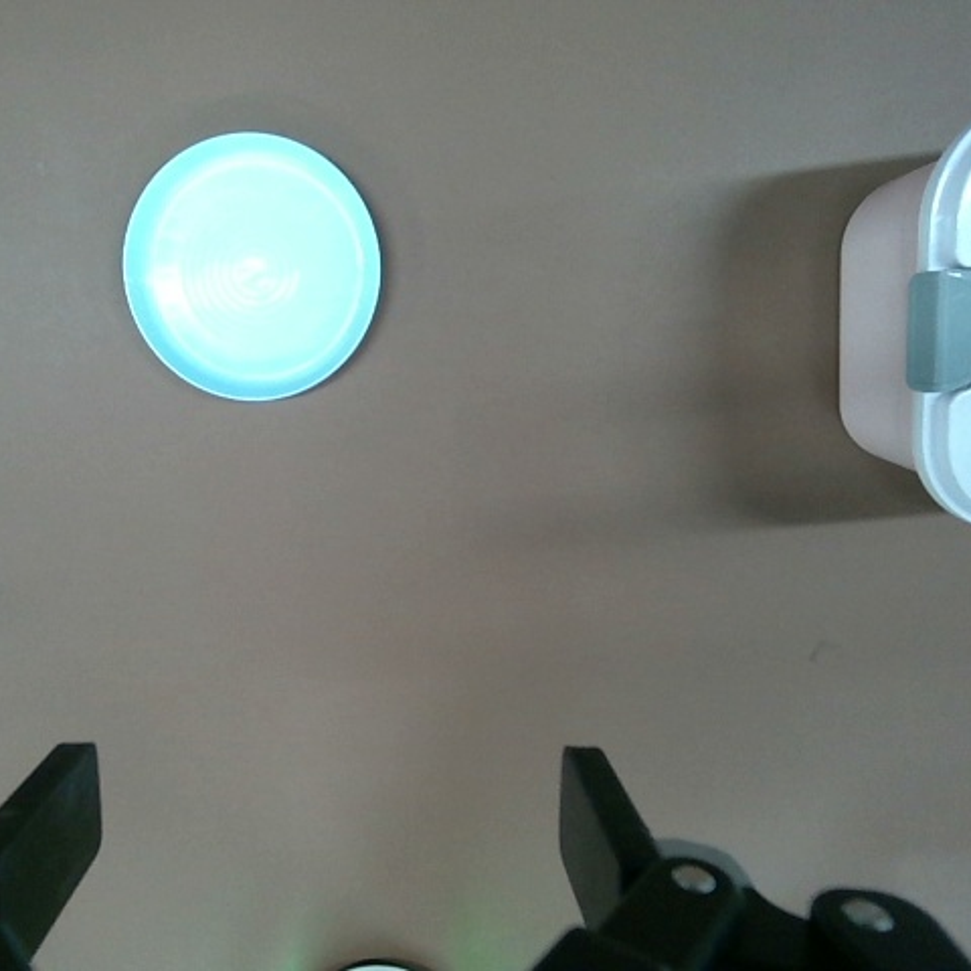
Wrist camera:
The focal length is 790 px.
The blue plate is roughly 18.4 centimeters across.
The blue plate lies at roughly 56.7 centimeters from the camera.
